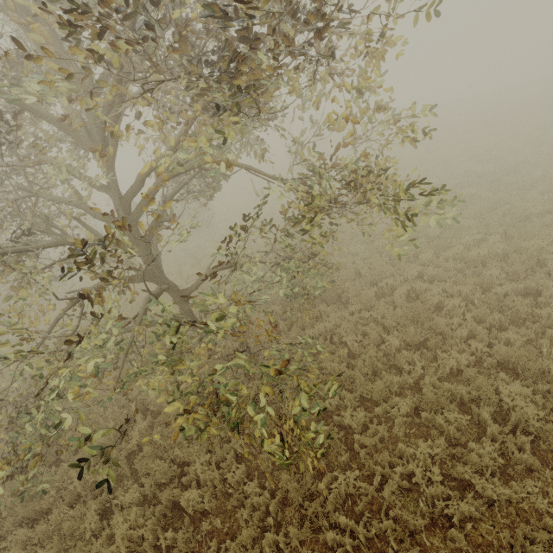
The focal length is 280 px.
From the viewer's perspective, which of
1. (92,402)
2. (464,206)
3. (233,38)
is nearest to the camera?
(233,38)

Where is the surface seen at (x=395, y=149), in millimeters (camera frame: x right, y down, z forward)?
(10655, -11430, 24797)

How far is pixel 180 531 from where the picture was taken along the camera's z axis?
203 inches

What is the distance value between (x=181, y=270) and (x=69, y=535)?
37.6 ft

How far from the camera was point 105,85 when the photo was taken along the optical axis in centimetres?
284

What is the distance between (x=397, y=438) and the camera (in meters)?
5.81

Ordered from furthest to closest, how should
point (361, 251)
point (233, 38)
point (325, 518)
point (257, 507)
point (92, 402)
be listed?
point (361, 251) > point (92, 402) > point (257, 507) > point (325, 518) > point (233, 38)

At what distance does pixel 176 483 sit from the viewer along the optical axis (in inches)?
235

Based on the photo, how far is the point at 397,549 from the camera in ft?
14.7

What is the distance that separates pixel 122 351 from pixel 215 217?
1863 cm

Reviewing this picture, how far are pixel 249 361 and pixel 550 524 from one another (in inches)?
206

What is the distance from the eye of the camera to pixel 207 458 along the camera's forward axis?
20.4 feet

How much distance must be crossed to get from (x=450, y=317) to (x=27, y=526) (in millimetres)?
11826

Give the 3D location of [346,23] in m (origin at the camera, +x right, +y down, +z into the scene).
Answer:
(0.81, -2.96, 3.24)

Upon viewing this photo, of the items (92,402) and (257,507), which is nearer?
(257,507)

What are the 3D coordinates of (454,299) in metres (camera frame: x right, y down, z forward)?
(5.08, 0.66, 7.91)

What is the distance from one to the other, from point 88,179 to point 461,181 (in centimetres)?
1642

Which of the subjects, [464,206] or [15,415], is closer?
[15,415]

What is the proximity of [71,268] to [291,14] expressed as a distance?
378cm

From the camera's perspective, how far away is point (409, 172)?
1880 cm

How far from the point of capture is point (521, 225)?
1048 cm

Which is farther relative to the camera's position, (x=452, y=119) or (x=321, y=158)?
(x=452, y=119)

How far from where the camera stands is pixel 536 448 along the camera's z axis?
505 centimetres
